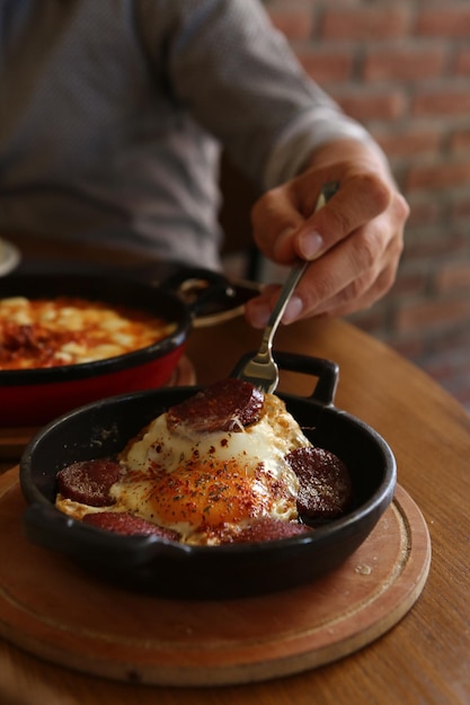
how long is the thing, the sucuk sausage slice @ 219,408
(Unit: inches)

1.7 inches

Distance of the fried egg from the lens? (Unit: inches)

22.0 inches

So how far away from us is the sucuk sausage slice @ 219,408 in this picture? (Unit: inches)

23.3 inches

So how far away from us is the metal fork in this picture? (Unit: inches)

26.0 inches

